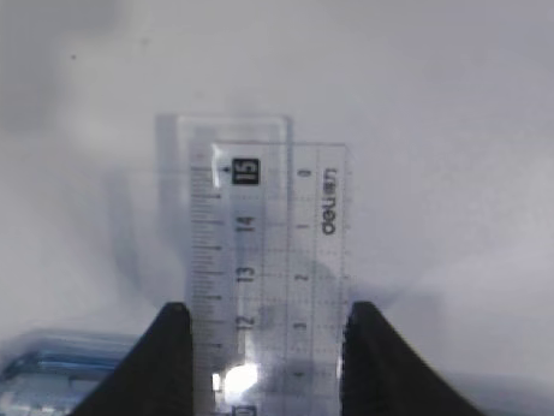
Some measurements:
Question: the depth at pixel (238, 81) (m)?
Answer: Somewhere near 0.129 meters.

Question: the depth at the ruler @ (268, 291) (m)?
Answer: Somewhere near 0.126 meters.

Question: the depth at the blue pen @ (41, 380) (m)?
Answer: Somewhere near 0.137 meters.

Question: the depth at pixel (368, 112) (m)?
Answer: Somewhere near 0.130 meters.

Question: the depth at pixel (72, 330) (m)?
Answer: Somewhere near 0.140 meters.

Question: the depth at pixel (4, 259) (m)?
Answer: Somewhere near 0.137 meters.

Question: Is pixel (23, 101) out past 0.061 meters from the camera? (Y/N)
Answer: Y

